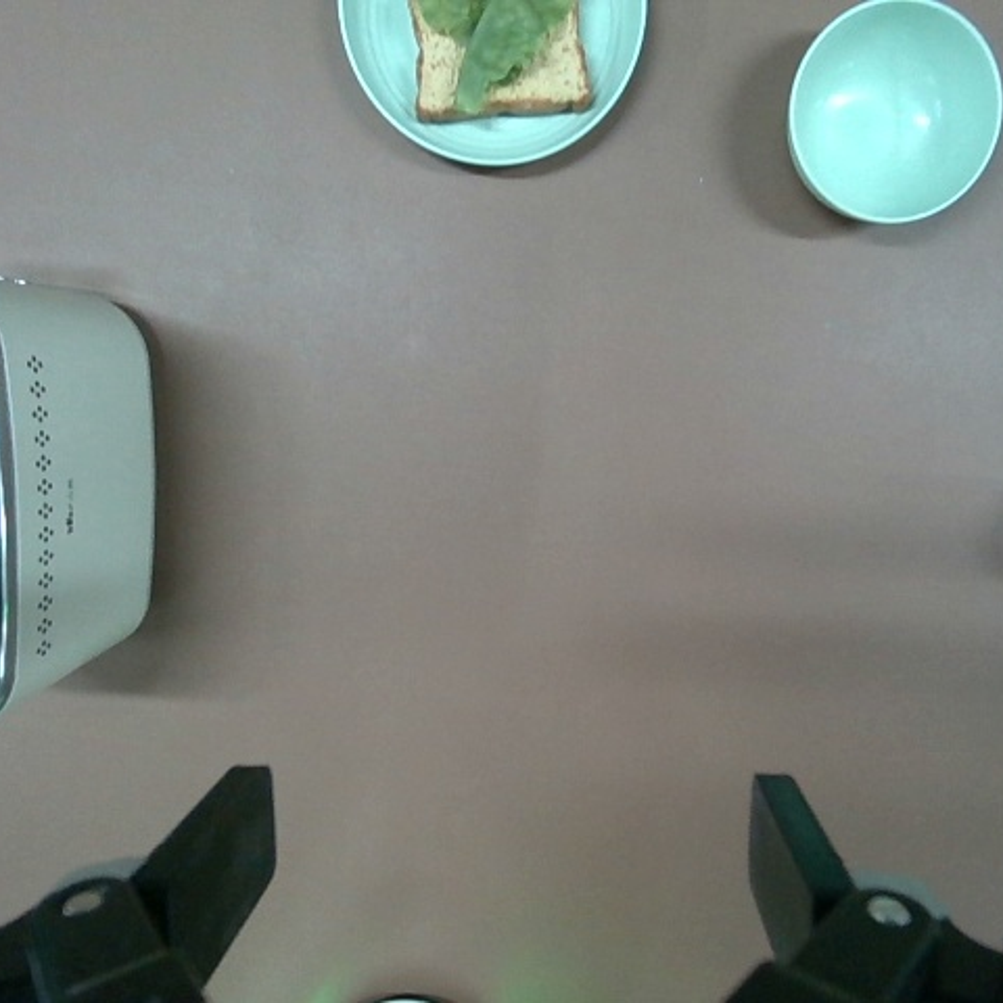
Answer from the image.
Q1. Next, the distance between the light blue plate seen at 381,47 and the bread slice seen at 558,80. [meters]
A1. Around 0.120 m, point to point.

